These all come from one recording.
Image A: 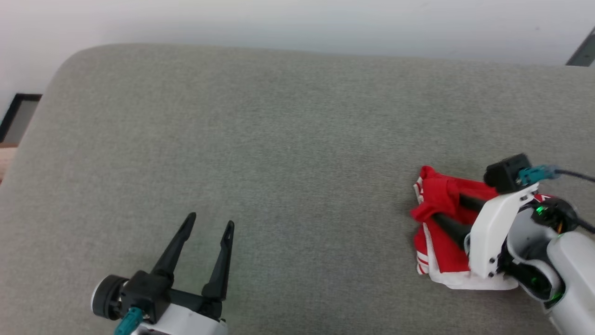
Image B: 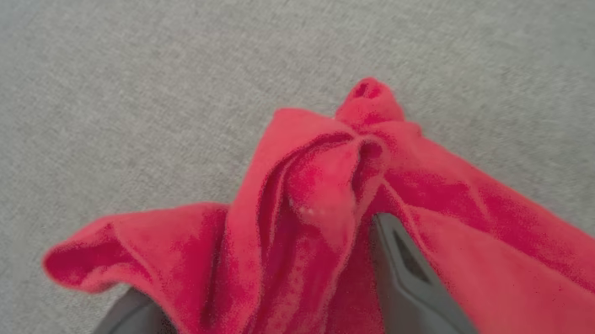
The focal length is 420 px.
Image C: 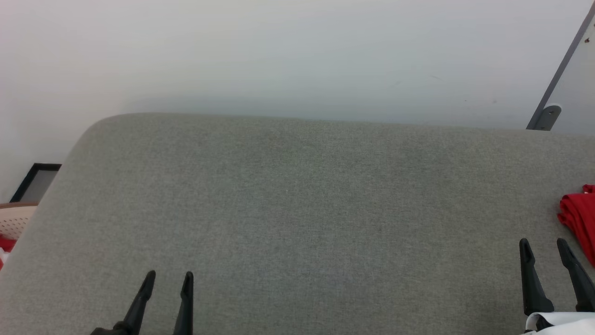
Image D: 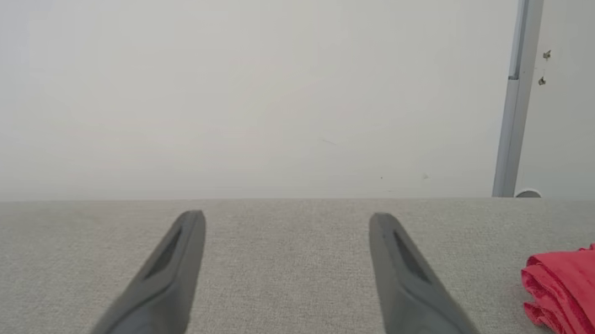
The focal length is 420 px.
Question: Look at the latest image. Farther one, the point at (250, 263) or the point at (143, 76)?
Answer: The point at (143, 76).

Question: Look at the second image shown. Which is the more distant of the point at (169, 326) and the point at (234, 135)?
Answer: The point at (234, 135).

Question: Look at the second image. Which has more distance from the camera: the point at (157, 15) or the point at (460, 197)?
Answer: The point at (157, 15).

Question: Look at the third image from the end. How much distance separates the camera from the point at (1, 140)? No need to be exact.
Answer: 19 cm.

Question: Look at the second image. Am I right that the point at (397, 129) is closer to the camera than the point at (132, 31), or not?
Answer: Yes.

